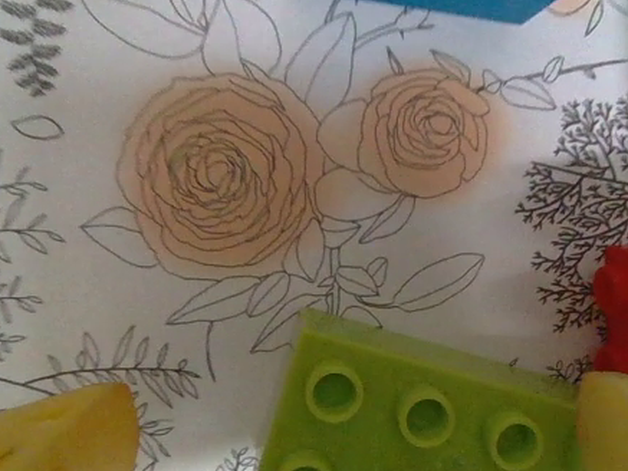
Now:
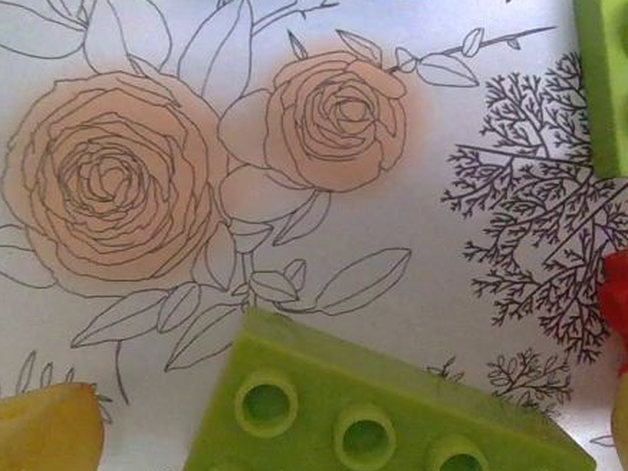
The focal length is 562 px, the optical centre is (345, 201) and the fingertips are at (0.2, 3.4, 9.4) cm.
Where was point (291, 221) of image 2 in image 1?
[377, 222]
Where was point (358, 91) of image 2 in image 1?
[446, 106]
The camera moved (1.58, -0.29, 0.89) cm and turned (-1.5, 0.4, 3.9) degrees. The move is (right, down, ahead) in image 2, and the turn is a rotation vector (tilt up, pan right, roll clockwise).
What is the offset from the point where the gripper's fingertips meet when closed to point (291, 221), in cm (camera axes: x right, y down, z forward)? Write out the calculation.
Match in image 1: (377, 222)
Lens distortion: small
Without the rotation = (377, 222) rotated by (1.5, -0.4, -3.9) degrees = (374, 205)
Disparity in x = 374 − 291 = 83 px
Pixels from centre = 374 − 345 = 29 px
Depth = (focal length × move right − pixels from centre × move ahead) / disparity = (562 × 1.58 − 29 × 0.89) / 83 = (887.96 − 25.81) / 83 = 862.15 / 83 = 10.4 cm
Right of the camera = (x − centre x) × depth / focal length = (291 − 345) × 10.4 / 562 = -1.0 cm
Down from the camera = (y − centre y) × depth / focal length = (221 − 201) × 10.4 / 562 = 0.4 cm
From the fingertips = (right, down, depth) − fingertips = (-1.0, 0.4, 10.4) − (0.2, 3.4, 9.4) = (-1.2, -3.0, 1.0) cm
Would closing now pinch that exact spot? no
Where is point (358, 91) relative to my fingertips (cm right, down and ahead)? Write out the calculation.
Match in image 1: (446, 106)
Lens distortion: small
Without the rotation = (446, 106) rotated by (1.5, -0.4, -3.9) degrees = (435, 84)
Disparity in x = 435 − 358 = 77 px
Pixels from centre = 435 − 345 = 90 px
Depth = (focal length × move right − pixels from centre × move ahead) / disparity = (562 × 1.58 − 90 × 0.89) / 77 = (887.96 − 80.1) / 77 = 807.86 / 77 = 10.5 cm
Right of the camera = (x − centre x) × depth / focal length = (358 − 345) × 10.5 / 562 = 0.2 cm
Down from the camera = (y − centre y) × depth / focal length = (91 − 201) × 10.5 / 562 = -2.1 cm
From the fingertips = (right, down, depth) − fingertips = (0.2, -2.1, 10.5) − (0.2, 3.4, 9.4) = (0.0, -5.5, 1.1) cm
Would closing now pinch that exact spot? no
